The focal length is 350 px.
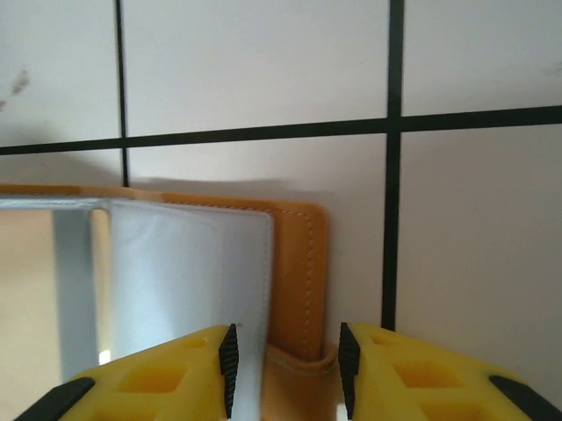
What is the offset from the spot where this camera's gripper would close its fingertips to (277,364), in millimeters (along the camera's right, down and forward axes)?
(-3, 11, 12)

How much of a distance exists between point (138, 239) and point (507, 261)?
0.11m

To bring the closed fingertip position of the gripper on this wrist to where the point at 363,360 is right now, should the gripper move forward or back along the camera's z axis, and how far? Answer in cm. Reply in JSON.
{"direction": "back", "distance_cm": 2.1}

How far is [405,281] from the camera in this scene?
0.09 metres

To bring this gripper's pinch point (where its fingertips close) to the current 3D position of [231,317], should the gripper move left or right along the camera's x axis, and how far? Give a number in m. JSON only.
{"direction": "left", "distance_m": 0.018}

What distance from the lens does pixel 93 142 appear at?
0.14 m

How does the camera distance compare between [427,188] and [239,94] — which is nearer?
[427,188]

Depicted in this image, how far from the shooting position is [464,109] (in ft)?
0.27

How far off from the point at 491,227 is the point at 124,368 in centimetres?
8.8

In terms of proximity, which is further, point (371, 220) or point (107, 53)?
point (107, 53)

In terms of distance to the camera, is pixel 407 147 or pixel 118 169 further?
pixel 118 169

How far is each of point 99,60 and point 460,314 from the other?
15.3 cm

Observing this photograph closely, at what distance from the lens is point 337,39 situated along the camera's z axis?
0.312 ft

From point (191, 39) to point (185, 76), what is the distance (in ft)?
0.04

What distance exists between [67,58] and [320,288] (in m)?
0.14

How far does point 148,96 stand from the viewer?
0.13 m

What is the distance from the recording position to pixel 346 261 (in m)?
0.10

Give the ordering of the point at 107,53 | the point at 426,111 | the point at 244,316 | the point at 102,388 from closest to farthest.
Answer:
the point at 102,388
the point at 426,111
the point at 244,316
the point at 107,53

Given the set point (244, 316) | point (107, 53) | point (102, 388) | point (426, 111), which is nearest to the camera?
point (102, 388)

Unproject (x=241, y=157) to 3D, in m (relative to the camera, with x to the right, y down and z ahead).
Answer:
(-0.013, -0.018, 0.112)

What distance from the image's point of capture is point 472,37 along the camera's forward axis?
81 millimetres

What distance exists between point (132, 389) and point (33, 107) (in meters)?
0.15

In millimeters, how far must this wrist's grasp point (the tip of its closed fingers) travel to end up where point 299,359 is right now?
15

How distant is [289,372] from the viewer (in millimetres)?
105

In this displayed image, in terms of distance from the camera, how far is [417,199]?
0.296 ft

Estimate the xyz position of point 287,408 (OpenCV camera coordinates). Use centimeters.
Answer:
(0.2, 6.0, 10.7)

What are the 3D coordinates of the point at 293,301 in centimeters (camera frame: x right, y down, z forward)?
(0.4, 2.6, 10.3)
